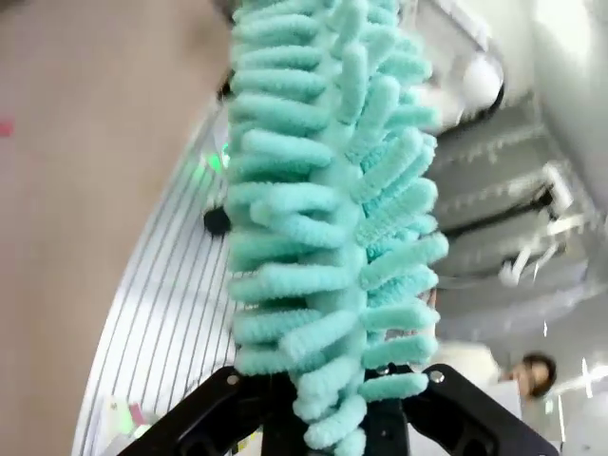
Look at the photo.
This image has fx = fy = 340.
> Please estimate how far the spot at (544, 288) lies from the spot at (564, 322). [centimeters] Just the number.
31.0
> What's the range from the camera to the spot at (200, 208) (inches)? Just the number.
30.6
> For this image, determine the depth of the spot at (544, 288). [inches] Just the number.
82.4
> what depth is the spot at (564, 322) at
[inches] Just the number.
75.9
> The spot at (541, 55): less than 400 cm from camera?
yes
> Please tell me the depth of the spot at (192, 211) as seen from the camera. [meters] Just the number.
0.752
